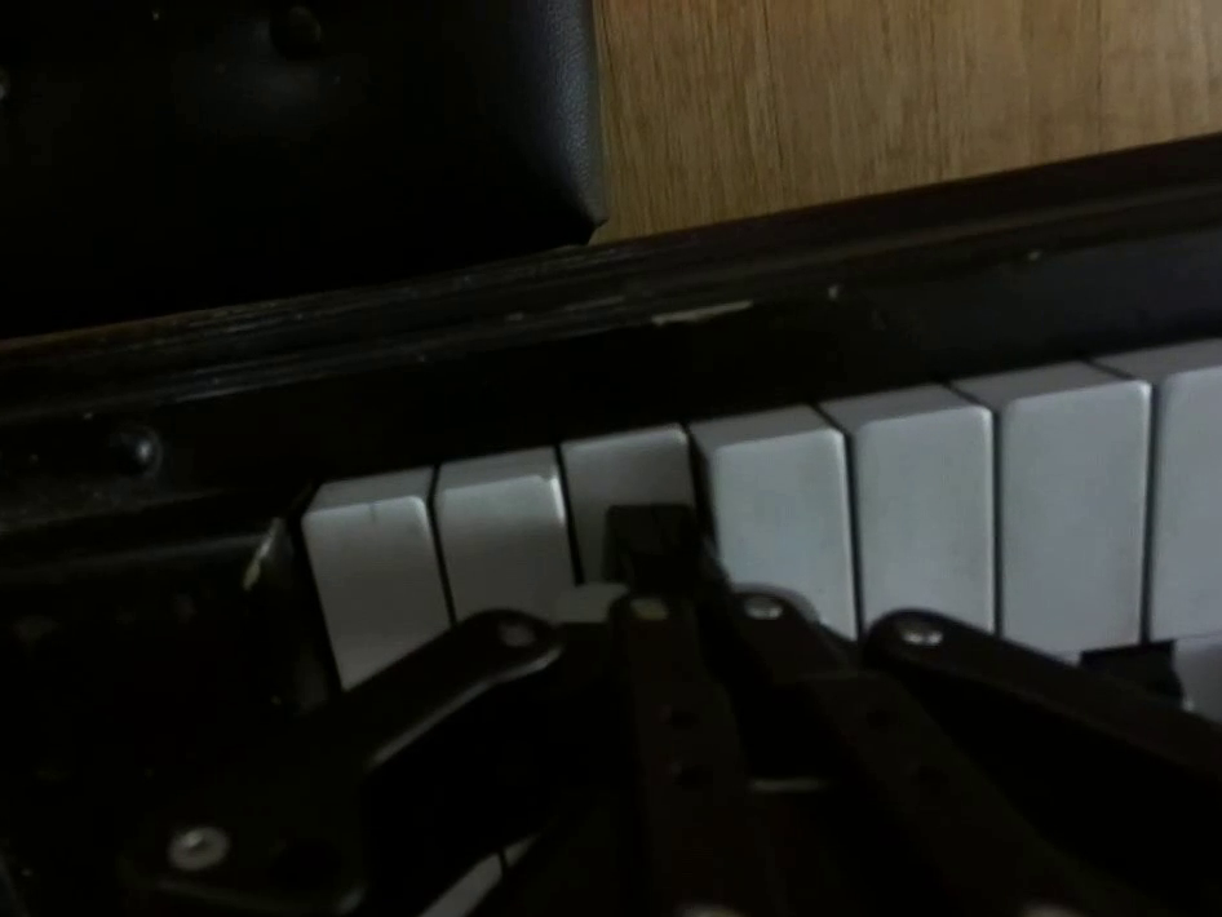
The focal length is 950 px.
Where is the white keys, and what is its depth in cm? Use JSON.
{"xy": [932, 519], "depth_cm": 15.9}
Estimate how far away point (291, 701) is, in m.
0.163
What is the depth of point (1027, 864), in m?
0.075
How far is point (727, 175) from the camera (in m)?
0.857
